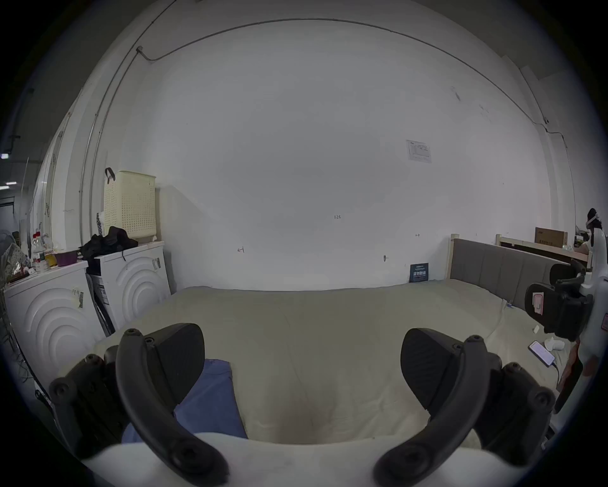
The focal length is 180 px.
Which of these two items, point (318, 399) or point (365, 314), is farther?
point (365, 314)

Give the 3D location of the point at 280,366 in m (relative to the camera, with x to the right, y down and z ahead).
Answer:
(-0.077, 0.382, 0.477)

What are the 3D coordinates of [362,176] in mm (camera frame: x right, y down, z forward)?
(385, -452, 1106)

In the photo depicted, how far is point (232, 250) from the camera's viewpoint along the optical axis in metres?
1.169

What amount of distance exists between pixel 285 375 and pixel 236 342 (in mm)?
253

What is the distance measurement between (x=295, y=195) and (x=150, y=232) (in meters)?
1.101

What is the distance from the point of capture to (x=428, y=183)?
110.7 centimetres

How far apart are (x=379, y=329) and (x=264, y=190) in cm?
101.4

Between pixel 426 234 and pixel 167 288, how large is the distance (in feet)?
6.470

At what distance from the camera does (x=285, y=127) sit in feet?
3.461

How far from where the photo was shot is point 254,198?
1123 millimetres

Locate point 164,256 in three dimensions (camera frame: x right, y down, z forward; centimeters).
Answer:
(-114.1, 10.3, 117.2)

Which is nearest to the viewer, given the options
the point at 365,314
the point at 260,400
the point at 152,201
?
the point at 260,400

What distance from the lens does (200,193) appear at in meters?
1.113

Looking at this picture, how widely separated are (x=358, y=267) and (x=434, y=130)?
1329mm

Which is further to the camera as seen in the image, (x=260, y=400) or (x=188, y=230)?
(x=188, y=230)

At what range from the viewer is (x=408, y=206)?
3.716 feet

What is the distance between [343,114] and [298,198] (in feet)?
2.309

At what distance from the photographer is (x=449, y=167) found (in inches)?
42.71

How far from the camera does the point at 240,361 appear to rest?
1.601ft

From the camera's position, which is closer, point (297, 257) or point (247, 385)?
point (247, 385)

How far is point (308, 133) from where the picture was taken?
106.3cm

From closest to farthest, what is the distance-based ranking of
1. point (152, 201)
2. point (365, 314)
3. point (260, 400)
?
point (260, 400)
point (365, 314)
point (152, 201)
